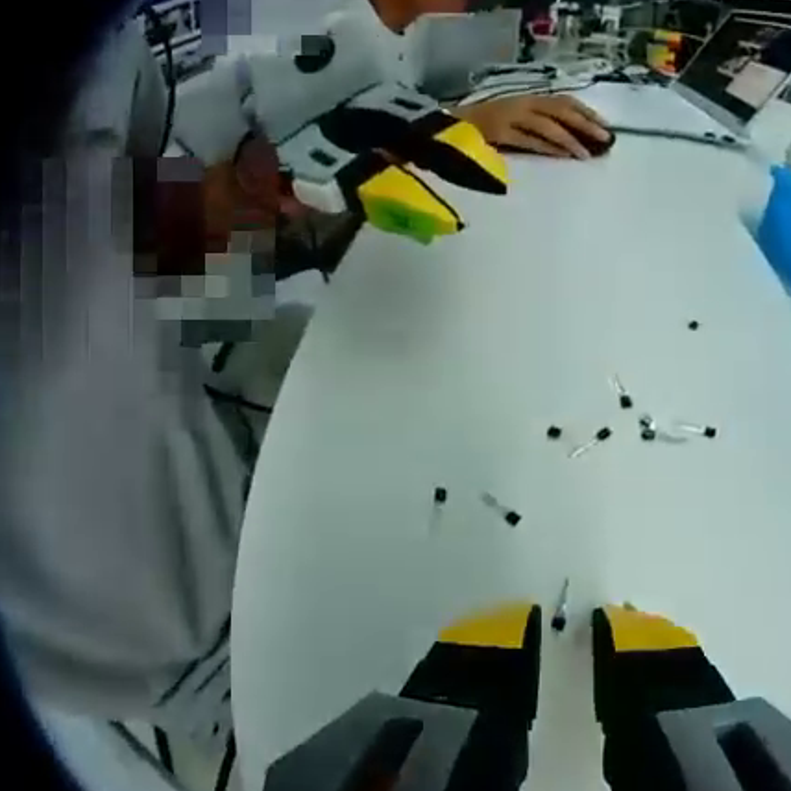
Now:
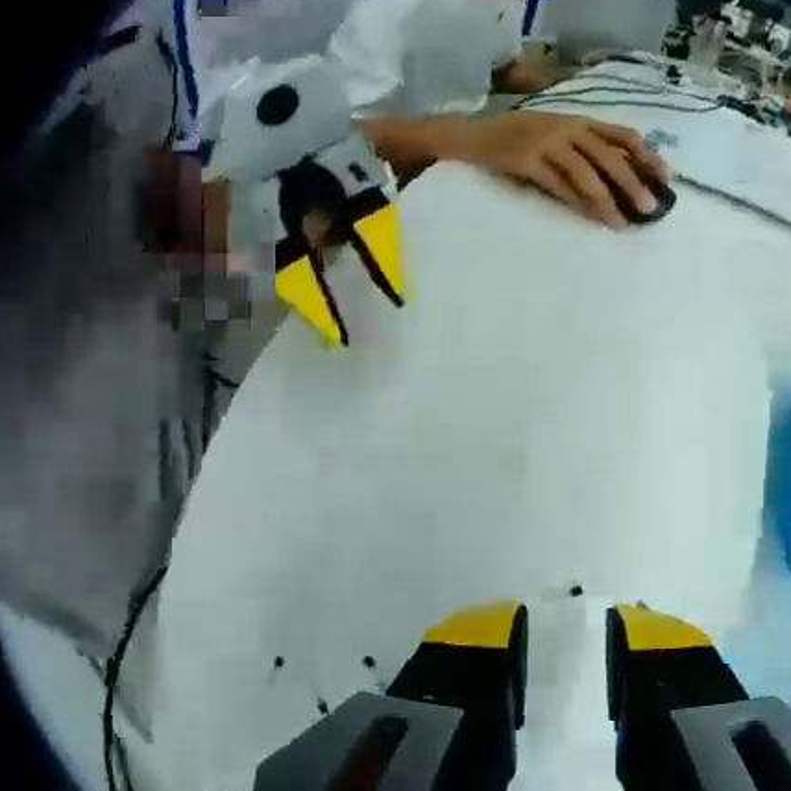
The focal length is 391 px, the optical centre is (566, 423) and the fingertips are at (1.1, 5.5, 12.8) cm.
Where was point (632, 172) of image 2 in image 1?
[581, 116]
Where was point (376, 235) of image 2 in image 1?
[462, 140]
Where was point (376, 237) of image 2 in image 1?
[462, 141]
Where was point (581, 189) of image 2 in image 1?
[548, 138]
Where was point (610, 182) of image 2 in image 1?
[568, 126]
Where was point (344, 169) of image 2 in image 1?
[389, 104]
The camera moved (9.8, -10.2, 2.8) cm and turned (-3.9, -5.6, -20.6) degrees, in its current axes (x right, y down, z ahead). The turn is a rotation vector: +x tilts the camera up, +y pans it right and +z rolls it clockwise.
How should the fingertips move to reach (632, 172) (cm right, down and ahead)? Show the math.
In image 1: (581, 116)
Lens distortion: too large to triangulate
Depth ≈ 23.5 cm
Right of the camera ≈ 4.7 cm
Down from the camera ≈ -18.0 cm
From the fingertips = (right, down, depth) - fingertips = (4.7, -18.0, 23.5) - (1.1, 5.5, 12.8) = (3.6, -23.5, 10.7) cm
Between the fingers? no
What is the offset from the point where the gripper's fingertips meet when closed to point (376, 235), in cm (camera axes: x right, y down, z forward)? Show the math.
In image 1: (462, 140)
Lens distortion: too large to triangulate
Depth ≈ 13.7 cm
Right of the camera ≈ -8.1 cm
Down from the camera ≈ -7.9 cm
From the fingertips = (right, down, depth) - fingertips = (-8.1, -7.9, 13.7) - (1.1, 5.5, 12.8) = (-9.2, -13.4, 0.9) cm
Between the fingers? no
